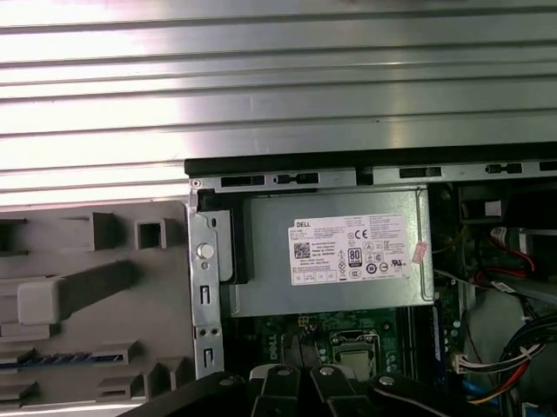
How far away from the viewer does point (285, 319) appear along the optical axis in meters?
0.360

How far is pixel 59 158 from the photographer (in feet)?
1.239

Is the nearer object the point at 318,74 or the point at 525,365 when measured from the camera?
the point at 525,365

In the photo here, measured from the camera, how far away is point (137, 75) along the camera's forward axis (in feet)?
1.253

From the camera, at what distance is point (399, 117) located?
0.388 metres

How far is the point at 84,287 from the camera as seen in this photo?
10.75 inches

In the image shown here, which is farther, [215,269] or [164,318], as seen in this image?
[164,318]

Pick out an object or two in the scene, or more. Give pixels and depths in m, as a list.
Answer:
- power-supply box (338,253): 0.223 m
- grey fixture (114,278): 0.334 m

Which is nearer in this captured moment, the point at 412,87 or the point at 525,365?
the point at 525,365

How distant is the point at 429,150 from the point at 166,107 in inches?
11.27

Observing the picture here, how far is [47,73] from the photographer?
38.0 centimetres

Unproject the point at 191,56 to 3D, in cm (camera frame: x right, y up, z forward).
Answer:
(-9.7, 17.6, 38.4)

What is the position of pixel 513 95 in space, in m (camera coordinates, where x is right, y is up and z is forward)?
(0.270, 0.135, 0.392)

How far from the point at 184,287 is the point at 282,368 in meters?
0.277

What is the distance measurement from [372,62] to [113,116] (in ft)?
0.974

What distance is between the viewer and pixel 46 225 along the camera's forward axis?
0.369 metres

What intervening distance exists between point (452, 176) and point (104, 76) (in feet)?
1.213

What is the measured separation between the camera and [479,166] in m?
0.217
